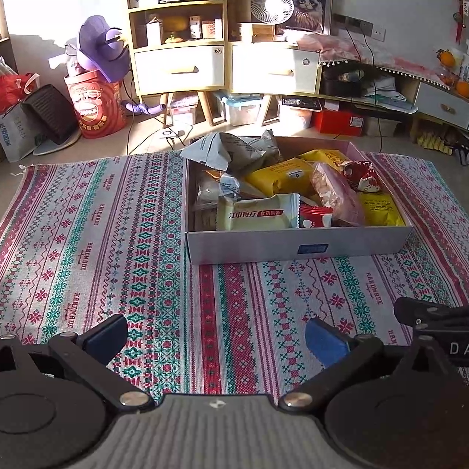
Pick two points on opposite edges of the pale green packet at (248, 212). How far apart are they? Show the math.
Physical size ≈ 8.4 cm
Endpoints: (216, 214), (298, 211)
Size in the image = sqrt((298 - 216)^2 + (214 - 211)^2) = 82 px
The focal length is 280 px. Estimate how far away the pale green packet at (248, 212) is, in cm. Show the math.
Distance from the camera = focal length * physical size / size in the image = 280 * 8.4 / 82 = 28.7 cm
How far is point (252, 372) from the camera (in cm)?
21.5
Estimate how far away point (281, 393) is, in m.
0.198
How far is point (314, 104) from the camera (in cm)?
106.2
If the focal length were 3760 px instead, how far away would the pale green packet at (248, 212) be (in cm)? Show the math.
Distance from the camera = focal length * physical size / size in the image = 3760 * 8.4 / 82 = 385.2 cm
